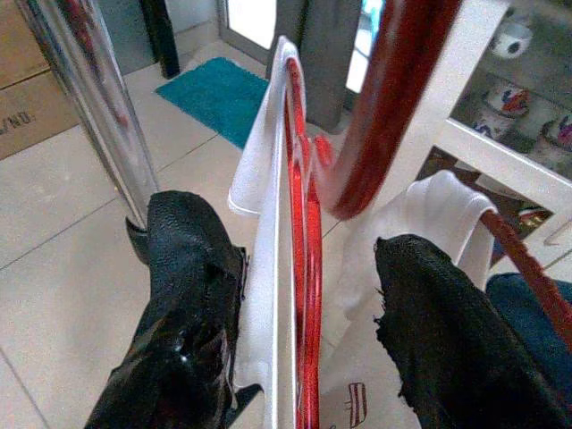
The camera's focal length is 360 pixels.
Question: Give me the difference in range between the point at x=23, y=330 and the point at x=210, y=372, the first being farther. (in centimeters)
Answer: 79.2

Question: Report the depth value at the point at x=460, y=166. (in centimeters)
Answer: 72.0

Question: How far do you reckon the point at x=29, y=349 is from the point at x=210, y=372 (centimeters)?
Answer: 100.8

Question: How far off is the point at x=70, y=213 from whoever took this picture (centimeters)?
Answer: 103.0

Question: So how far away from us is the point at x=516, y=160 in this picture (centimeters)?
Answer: 62.6

